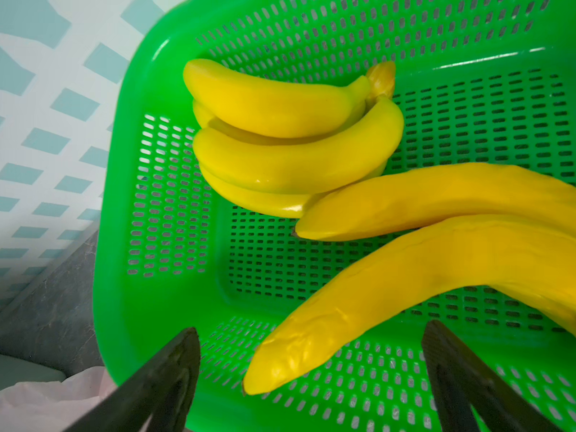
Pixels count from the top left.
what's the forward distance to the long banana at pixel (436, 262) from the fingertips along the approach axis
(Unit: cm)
Estimated 3.1 cm.
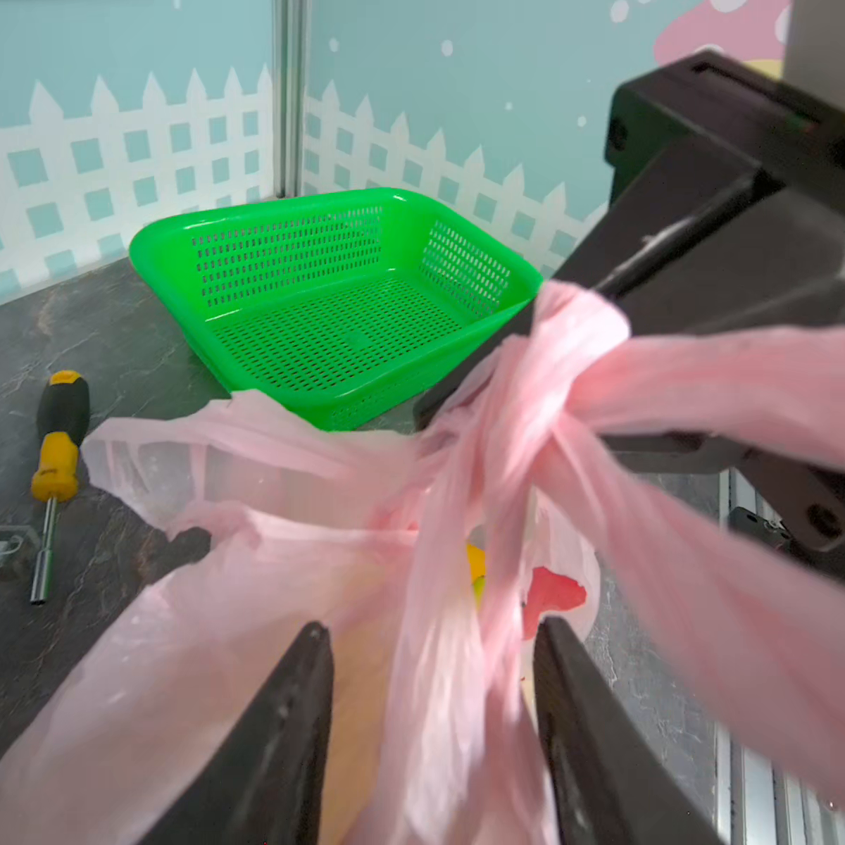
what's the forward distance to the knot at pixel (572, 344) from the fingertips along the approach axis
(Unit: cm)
Estimated 1.6 cm.
